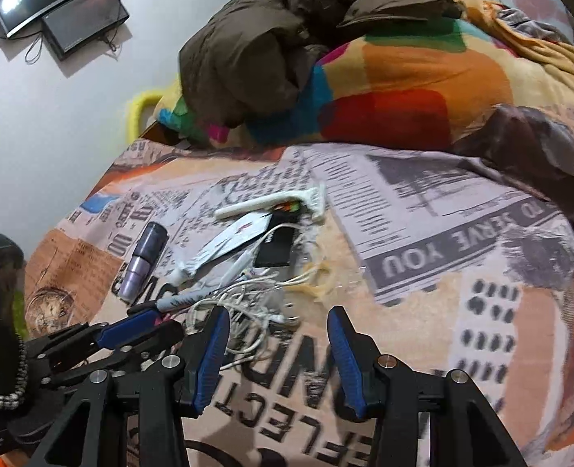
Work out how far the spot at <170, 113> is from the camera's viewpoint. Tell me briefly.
The depth is 561 millimeters.

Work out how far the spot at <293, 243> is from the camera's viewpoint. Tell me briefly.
The depth is 190 millimeters.

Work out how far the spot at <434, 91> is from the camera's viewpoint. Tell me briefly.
The depth is 220 millimeters.

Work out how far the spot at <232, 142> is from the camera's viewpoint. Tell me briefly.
The depth is 447 millimeters.

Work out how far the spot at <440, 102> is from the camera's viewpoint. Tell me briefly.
The depth is 218 millimeters.

